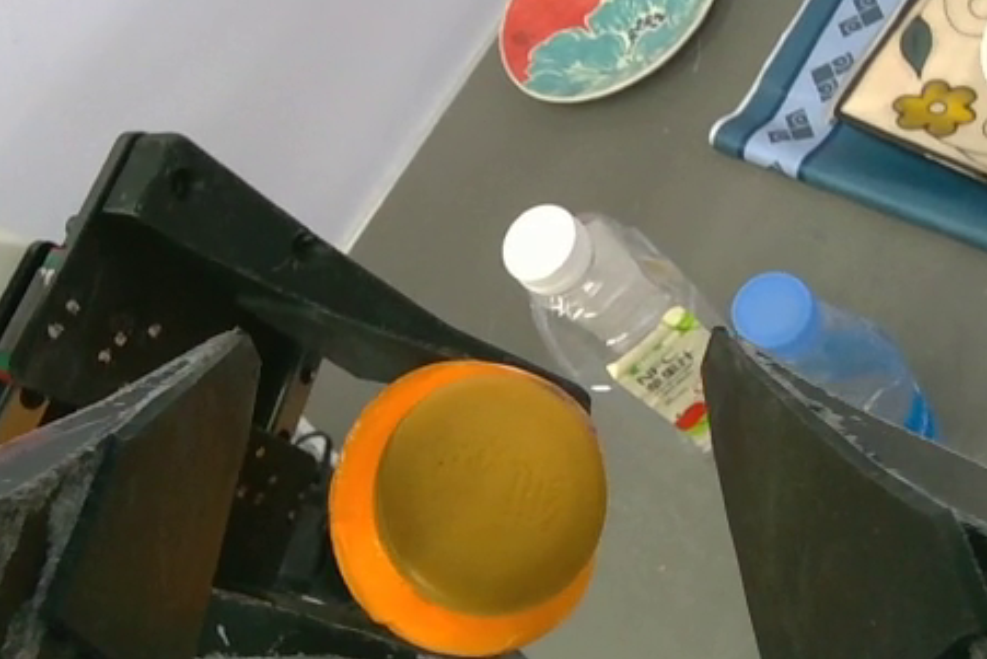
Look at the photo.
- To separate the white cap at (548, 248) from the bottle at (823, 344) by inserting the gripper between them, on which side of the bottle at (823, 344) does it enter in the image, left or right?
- left
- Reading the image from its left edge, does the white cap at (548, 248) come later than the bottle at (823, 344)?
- no
